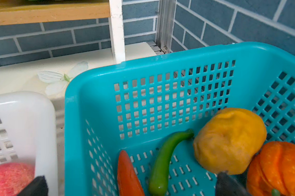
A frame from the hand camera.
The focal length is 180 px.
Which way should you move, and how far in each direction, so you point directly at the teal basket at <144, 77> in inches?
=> right by 0.8 / up by 0.0
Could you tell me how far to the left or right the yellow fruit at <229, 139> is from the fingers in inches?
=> right by 4.3
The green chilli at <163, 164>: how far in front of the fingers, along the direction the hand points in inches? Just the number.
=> 3.1
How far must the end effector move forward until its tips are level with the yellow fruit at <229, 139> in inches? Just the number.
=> 3.0
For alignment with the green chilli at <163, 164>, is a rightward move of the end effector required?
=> Yep
